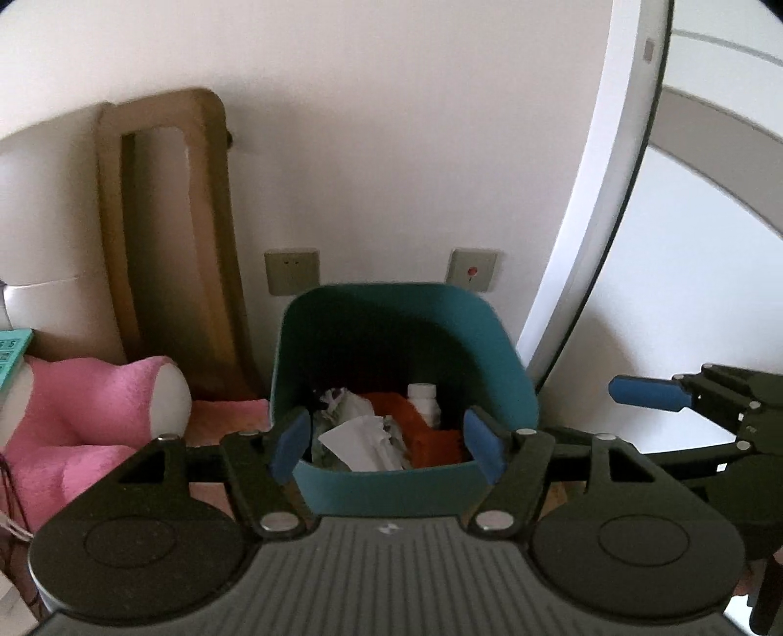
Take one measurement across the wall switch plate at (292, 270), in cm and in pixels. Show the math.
Physical size ~ 8.3 cm
Edges: (266, 273), (319, 271)
Size in pixels = sqrt((319 - 266)**2 + (273 - 271)**2) = 53 px
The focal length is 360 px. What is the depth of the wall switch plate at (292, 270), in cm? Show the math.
Distance from the camera = focal length * physical size / size in pixels = 360 * 8.3 / 53 = 56.4 cm
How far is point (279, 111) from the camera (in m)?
0.38
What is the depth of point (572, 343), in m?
0.59
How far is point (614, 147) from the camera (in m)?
0.37
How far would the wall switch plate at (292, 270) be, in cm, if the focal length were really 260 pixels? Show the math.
Distance from the camera = focal length * physical size / size in pixels = 260 * 8.3 / 53 = 40.7 cm
